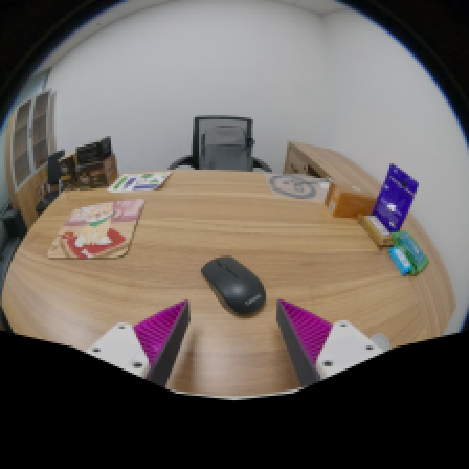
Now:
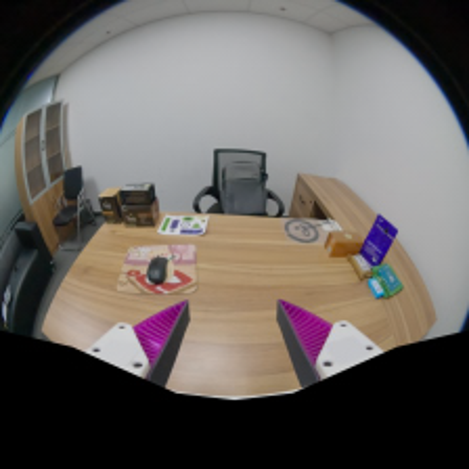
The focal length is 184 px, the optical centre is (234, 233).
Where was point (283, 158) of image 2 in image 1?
[273, 129]
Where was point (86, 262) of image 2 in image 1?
[36, 230]
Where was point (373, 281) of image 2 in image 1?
[396, 251]
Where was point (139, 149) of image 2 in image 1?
[120, 127]
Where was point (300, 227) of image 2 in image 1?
[290, 182]
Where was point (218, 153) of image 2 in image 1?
[199, 121]
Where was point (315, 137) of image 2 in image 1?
[307, 108]
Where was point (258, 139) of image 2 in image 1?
[245, 109]
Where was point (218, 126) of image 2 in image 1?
[202, 97]
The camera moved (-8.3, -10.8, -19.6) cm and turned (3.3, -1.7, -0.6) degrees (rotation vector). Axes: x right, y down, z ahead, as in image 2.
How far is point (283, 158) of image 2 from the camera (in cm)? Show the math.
Match in image 1: (273, 129)
Lens distortion: too large to triangulate
Depth by eye ≈ 171.3 cm
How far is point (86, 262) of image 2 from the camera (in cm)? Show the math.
Match in image 1: (36, 230)
Lens distortion: too large to triangulate
Depth by eye ≈ 51.1 cm
